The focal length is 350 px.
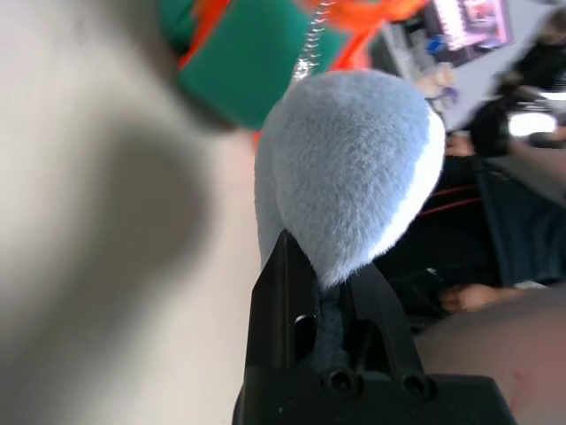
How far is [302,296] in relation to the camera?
8.4cm

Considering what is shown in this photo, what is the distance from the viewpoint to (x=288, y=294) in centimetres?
8.4

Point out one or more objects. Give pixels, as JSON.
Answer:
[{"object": "metal chain", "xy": [311, 44]}]
